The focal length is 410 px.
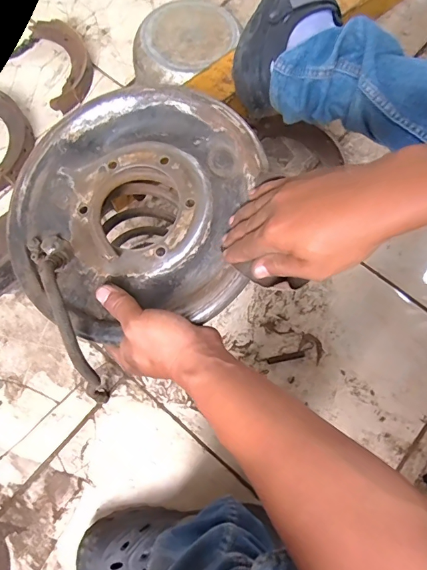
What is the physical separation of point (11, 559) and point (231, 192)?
595 millimetres

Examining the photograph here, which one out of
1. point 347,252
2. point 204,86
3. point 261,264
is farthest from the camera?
point 204,86

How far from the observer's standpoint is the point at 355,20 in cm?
49.3

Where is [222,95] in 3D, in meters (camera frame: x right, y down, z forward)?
(0.013, -0.280, 0.600)

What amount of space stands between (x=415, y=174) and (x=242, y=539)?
38.0 cm

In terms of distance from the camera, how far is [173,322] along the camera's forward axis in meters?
0.342

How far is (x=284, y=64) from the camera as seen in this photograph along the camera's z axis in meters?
0.523

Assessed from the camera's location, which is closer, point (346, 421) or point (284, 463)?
point (284, 463)

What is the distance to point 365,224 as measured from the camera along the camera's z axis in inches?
10.52

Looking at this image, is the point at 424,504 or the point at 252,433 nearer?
the point at 424,504

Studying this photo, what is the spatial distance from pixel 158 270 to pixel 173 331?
0.078 m

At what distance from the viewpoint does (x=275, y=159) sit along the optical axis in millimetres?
762

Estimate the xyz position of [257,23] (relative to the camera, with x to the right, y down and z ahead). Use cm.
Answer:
(5.8, -35.0, 54.3)

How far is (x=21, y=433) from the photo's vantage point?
0.624 metres

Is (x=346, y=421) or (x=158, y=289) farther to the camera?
(x=346, y=421)

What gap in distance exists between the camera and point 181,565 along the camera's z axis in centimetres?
32.8

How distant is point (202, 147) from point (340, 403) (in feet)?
1.456

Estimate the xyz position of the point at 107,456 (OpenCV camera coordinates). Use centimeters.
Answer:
(-16.1, 26.0, 61.6)

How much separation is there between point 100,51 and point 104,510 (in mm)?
847

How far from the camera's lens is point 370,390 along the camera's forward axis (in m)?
0.640

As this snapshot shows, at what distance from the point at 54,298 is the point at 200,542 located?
0.255 meters

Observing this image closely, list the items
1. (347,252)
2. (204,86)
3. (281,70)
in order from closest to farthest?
1. (347,252)
2. (281,70)
3. (204,86)

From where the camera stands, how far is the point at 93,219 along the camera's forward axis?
15.56 inches
